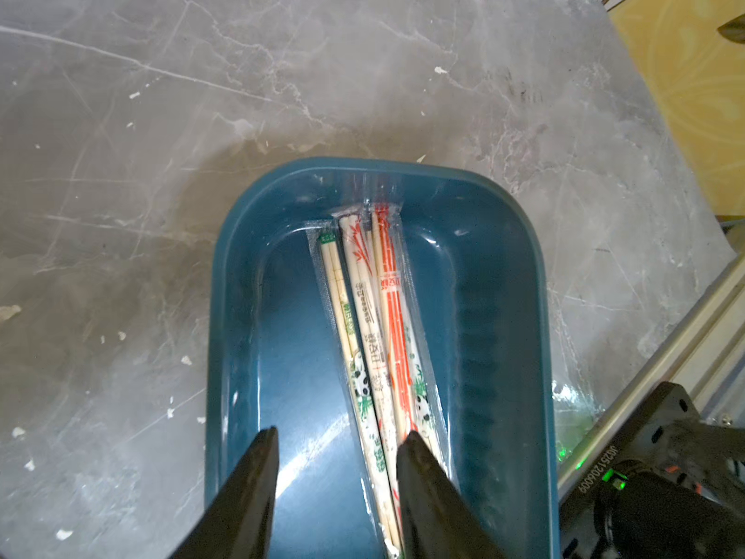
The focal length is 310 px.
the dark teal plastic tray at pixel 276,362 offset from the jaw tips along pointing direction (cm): 8.2
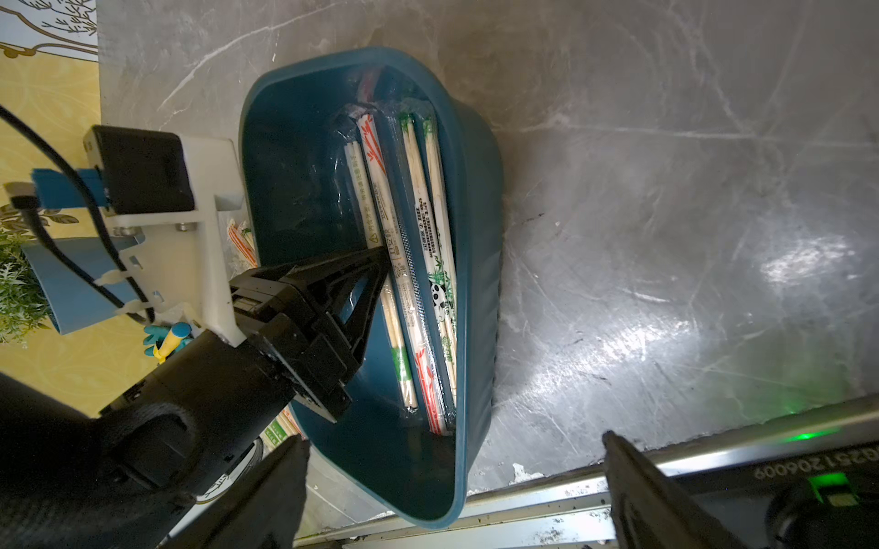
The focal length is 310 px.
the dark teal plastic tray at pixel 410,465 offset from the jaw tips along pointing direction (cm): 8.3
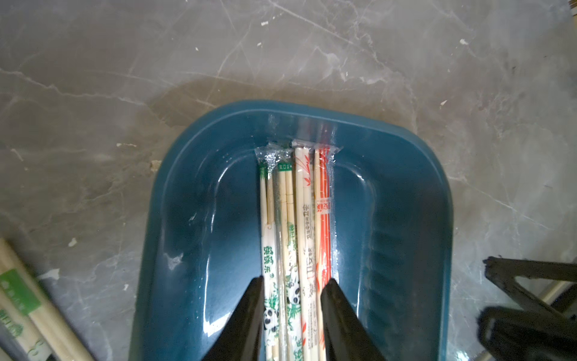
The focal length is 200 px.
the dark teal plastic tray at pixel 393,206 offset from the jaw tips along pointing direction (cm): 6.8
